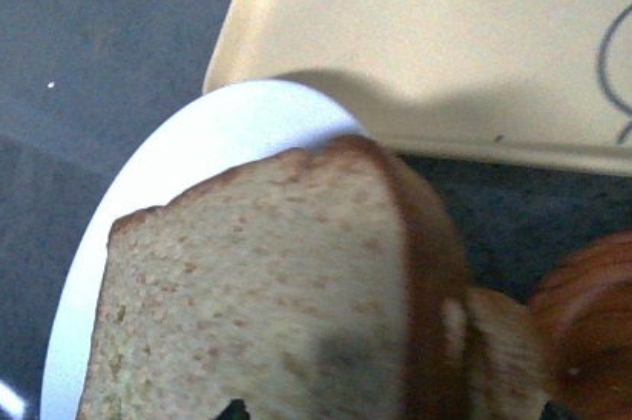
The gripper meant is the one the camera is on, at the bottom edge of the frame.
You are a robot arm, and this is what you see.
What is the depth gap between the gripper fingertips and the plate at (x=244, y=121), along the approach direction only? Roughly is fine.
Approx. 0.16m.

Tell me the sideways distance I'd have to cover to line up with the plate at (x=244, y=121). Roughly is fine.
Left 0.05m.

